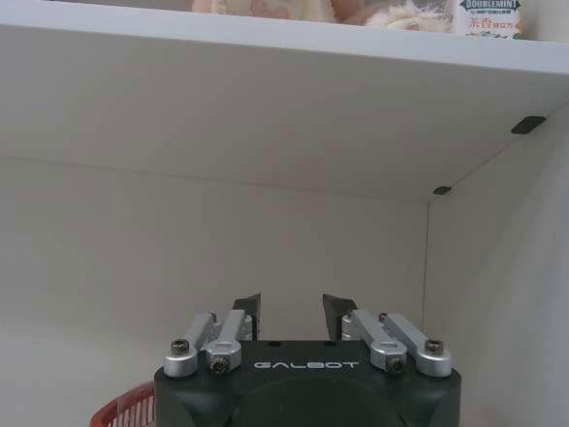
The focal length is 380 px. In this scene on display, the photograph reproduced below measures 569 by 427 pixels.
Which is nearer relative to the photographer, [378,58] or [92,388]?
[378,58]

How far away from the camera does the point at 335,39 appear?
19.2 cm

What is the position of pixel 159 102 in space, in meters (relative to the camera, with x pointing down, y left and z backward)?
(-0.077, 0.087, -0.262)

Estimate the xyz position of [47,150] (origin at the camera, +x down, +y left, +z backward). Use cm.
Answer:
(-6.7, 25.1, -39.2)

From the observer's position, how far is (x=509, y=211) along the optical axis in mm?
251

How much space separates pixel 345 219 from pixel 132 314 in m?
0.246

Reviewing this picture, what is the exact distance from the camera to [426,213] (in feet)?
1.336

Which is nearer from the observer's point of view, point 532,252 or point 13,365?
point 532,252

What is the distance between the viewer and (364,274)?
395 millimetres

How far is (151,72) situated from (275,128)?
93 mm

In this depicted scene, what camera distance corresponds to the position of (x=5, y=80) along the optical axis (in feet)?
0.851

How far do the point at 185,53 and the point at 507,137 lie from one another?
0.681 ft

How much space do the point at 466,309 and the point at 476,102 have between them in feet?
0.522

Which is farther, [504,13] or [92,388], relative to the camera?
[92,388]

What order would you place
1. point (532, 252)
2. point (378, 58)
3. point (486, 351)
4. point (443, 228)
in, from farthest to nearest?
point (443, 228) > point (486, 351) > point (532, 252) > point (378, 58)

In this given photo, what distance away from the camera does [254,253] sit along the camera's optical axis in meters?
0.401

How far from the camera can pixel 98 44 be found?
20.7cm

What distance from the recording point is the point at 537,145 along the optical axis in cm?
22.9

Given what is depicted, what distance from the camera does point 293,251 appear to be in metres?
0.401

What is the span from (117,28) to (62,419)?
0.373m

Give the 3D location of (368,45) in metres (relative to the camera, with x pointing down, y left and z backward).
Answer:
(-0.084, -0.042, -0.191)

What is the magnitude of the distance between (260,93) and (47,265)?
1.058 feet

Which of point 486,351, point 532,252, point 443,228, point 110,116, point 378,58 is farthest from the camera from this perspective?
point 443,228
